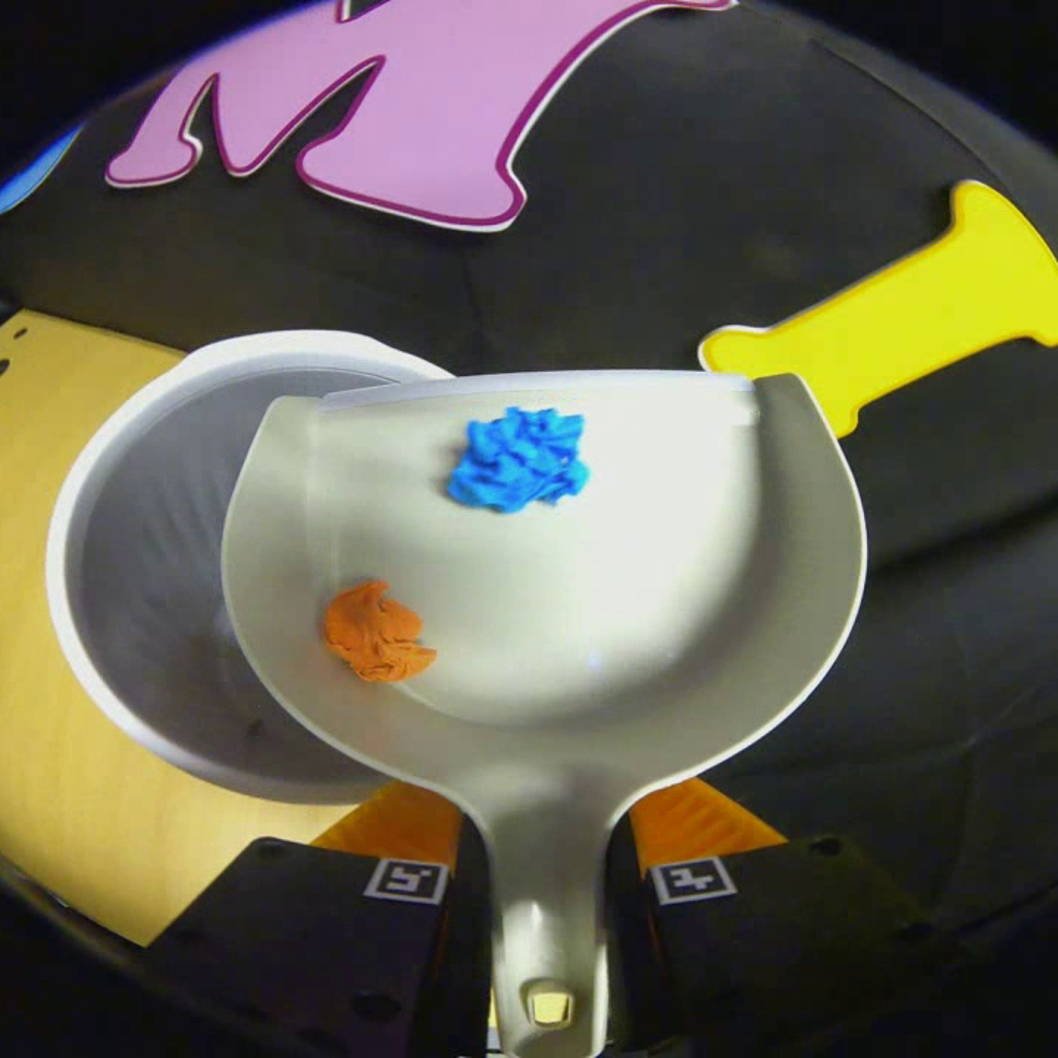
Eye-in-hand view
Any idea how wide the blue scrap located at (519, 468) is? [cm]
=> 4.3 centimetres
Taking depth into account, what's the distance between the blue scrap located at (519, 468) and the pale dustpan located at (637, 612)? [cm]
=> 7.0 centimetres
